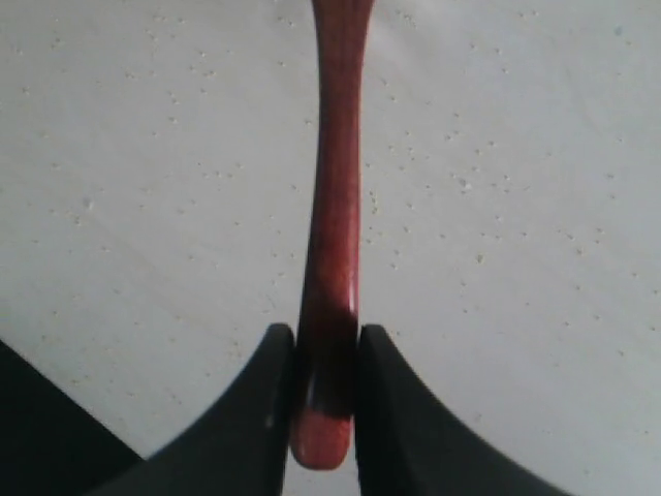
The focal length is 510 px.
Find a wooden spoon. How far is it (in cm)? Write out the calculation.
Pixel: (320, 438)
Endpoints: (310, 233), (358, 235)
Apparent size = sqrt((358 - 310)**2 + (235 - 233)**2) = 48 px
Real size ~ 1.0 cm
Distance from the camera = focal length * real size / apparent size = 510 * 1.0 / 48 = 10.6 cm
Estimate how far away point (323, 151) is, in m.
0.11
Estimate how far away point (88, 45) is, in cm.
27.4
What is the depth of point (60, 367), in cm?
28.9
